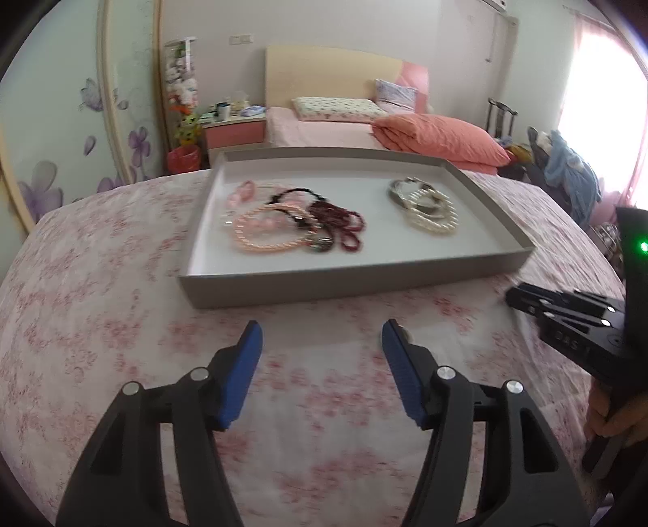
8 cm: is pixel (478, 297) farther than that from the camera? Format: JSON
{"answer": true}

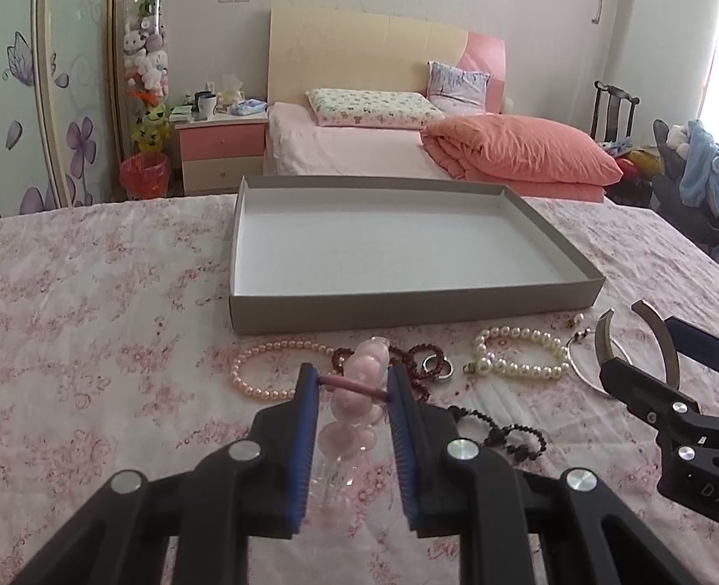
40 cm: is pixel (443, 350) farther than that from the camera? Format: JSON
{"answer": false}

